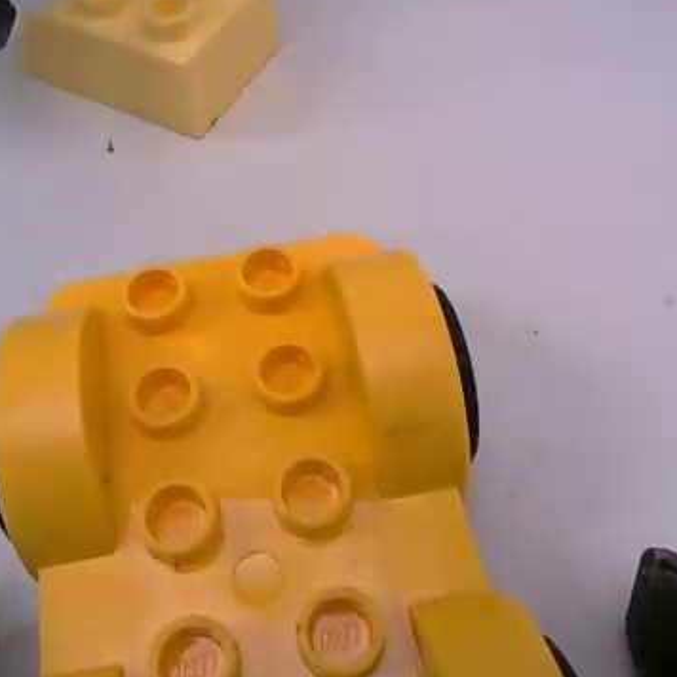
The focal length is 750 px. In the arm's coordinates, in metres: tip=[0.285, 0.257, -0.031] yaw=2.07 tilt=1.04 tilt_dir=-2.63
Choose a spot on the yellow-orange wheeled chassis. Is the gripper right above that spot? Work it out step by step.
Yellow-orange wheeled chassis: pixel (221, 411)
Spot straight below the gripper: (304, 597)
Offset right in the picture ≈ -0.010 m
Offset up in the picture ≈ 0.018 m
Picture right, in the arm's axes = (cos(yaw), sin(yaw)) = (cos(2.07), sin(2.07)) = (-0.479, 0.878)
Picture up, in the arm's axes = (-sin(yaw), cos(yaw)) = (-0.878, -0.479)
Move = offset right × picture right + offset up × picture up = -0.010 × (-0.479, 0.878) + 0.018 × (-0.878, -0.479) = (-0.011, -0.017) m
Target = tip + move = (0.285, 0.257) + (-0.011, -0.017) = (0.274, 0.240) m
Length of the move = √((-0.011)² + (-0.017)²) = 0.02025 m
Lined up (within 0.02 m)? 0.02025 ≥ 0.02, so no
